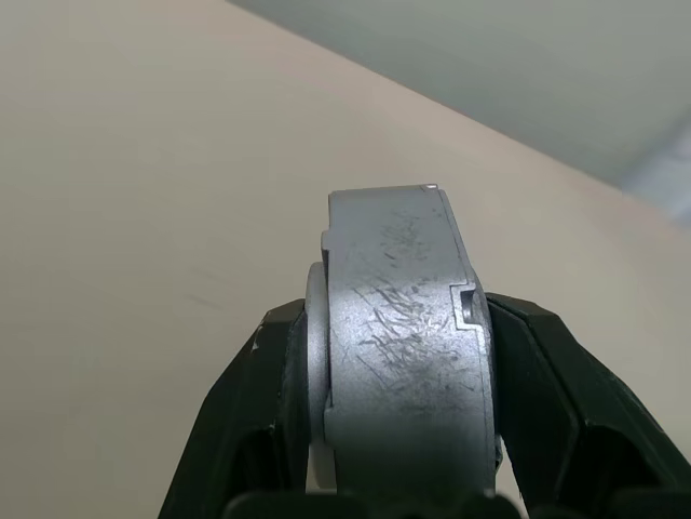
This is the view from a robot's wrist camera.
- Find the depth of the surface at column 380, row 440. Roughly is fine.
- 7 cm.
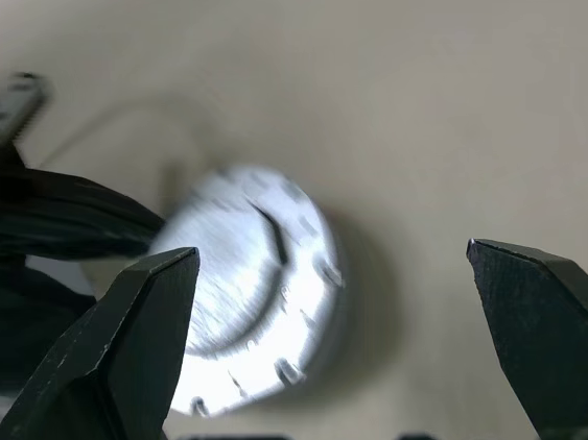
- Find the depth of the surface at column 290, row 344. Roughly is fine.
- 13 cm.
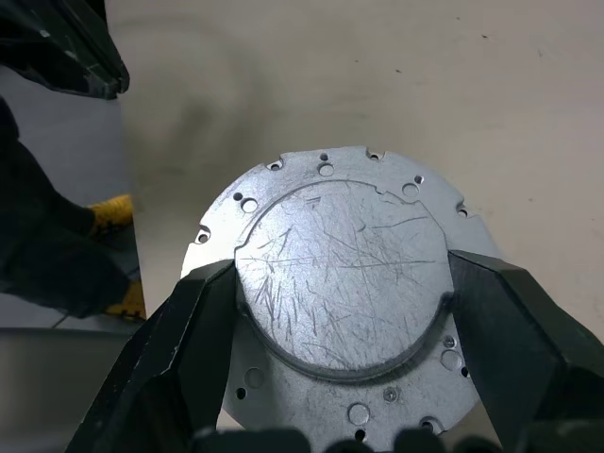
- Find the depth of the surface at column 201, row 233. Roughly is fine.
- 11 cm.
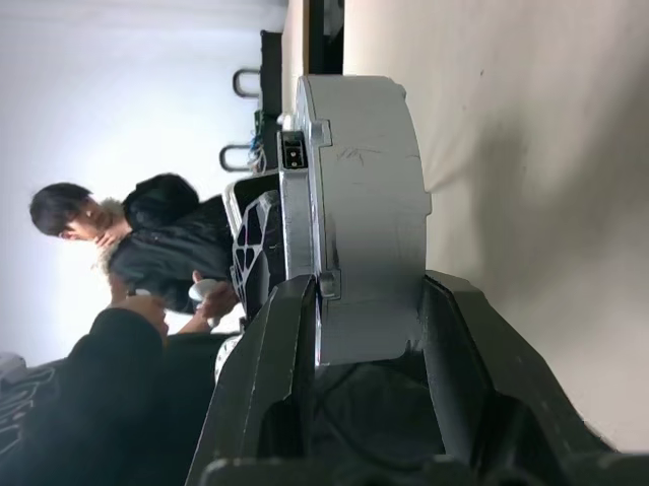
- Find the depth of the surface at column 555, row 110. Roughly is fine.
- 16 cm.
